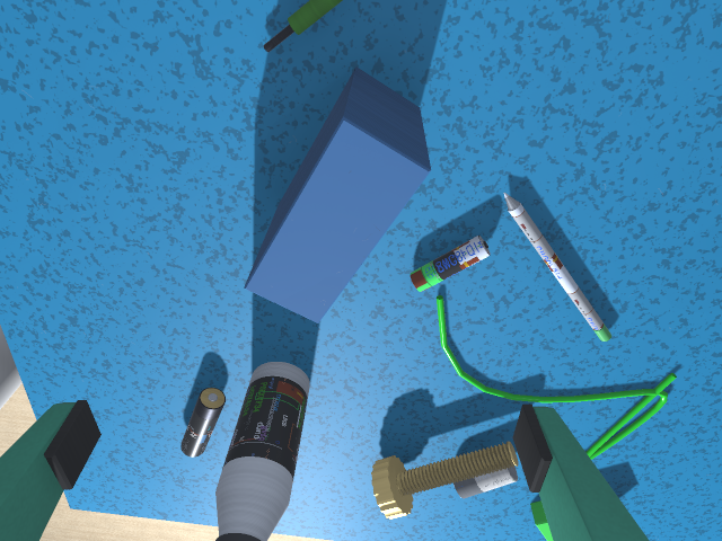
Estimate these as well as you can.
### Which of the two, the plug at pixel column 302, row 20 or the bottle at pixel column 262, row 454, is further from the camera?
the bottle

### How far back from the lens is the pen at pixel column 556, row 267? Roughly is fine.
30 centimeters

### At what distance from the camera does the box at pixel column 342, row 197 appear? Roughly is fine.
19 centimeters

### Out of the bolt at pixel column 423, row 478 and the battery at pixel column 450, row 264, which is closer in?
the battery

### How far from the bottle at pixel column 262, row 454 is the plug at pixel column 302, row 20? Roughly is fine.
25 centimeters

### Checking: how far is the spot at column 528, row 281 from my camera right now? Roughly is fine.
32 centimeters

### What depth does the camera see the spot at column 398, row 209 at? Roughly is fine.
20 centimeters

